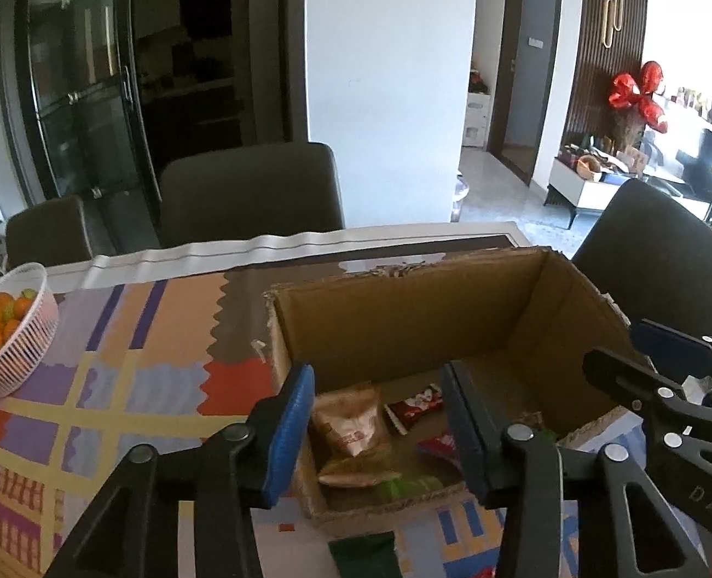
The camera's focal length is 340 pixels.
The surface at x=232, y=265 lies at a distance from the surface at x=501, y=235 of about 0.45 meters.
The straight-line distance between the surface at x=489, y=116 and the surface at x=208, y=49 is 2.89 meters.
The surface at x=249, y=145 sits 1.38 meters from the camera.
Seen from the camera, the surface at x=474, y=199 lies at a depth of 2.28 meters.
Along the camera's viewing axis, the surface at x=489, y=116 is 2.94 meters out.
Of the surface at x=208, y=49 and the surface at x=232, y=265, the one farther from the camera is the surface at x=208, y=49.
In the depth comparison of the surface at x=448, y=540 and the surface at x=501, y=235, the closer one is the surface at x=448, y=540.
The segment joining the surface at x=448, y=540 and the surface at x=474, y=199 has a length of 2.37 meters.
